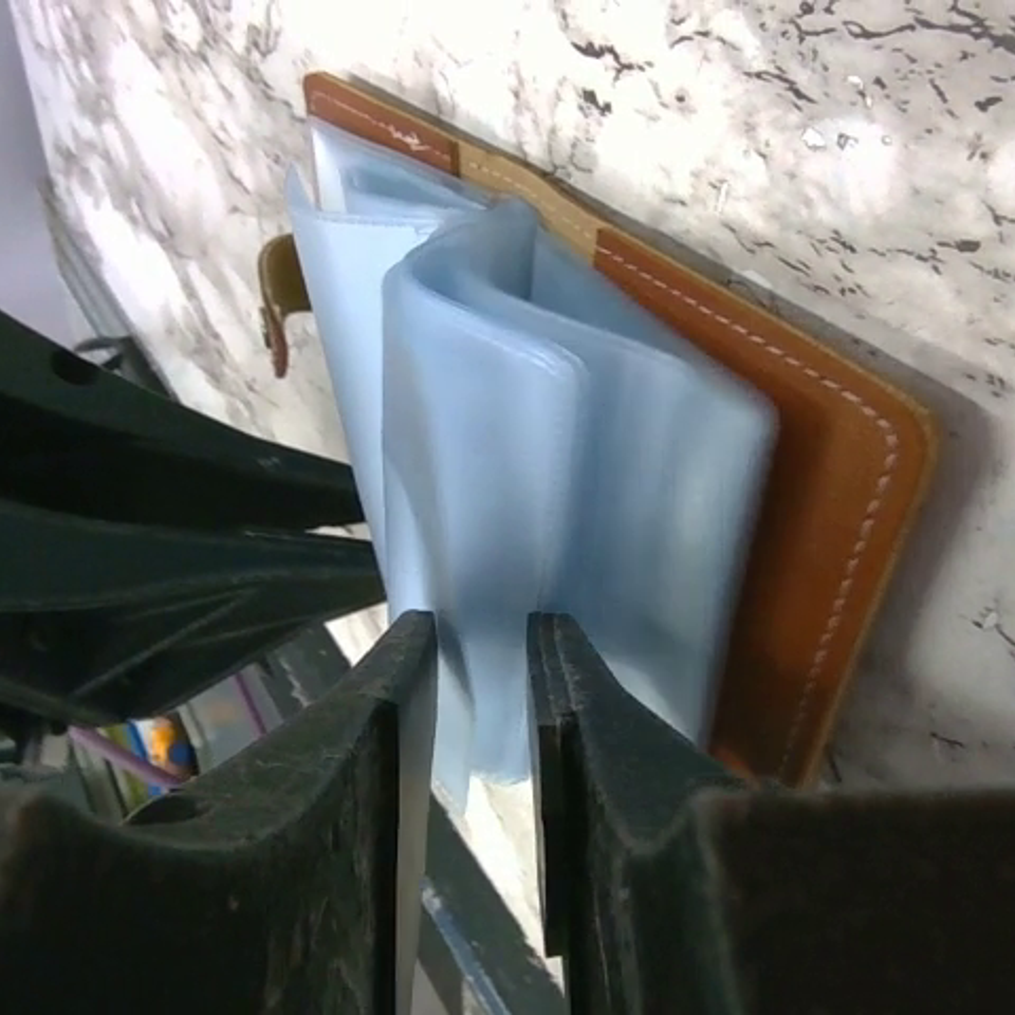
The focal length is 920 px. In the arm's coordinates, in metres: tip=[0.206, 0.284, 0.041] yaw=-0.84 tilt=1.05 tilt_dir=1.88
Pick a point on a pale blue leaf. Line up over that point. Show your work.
Pale blue leaf: pixel (576, 466)
Where the gripper would land: (491, 624)
Error right in the image: about 0.014 m
Error up in the image: about 0.032 m
Image right, in the arm's axes = (cos(yaw), sin(yaw)) = (cos(-0.84), sin(-0.84)) = (0.667, -0.745)
Image up, in the arm's axes = (-sin(yaw), cos(yaw)) = (0.745, 0.667)
Move = error right * image right + error up * image up = 0.014 * (0.667, -0.745) + 0.032 * (0.745, 0.667) = (0.033, 0.011) m
Goal = tip + move = (0.206, 0.284) + (0.033, 0.011) = (0.239, 0.295) m
Distance to move = sqrt(0.033^2 + 0.011^2) = 0.035 m
Already lined up (within 0.02 m)? 0.035 >= 0.02, so no
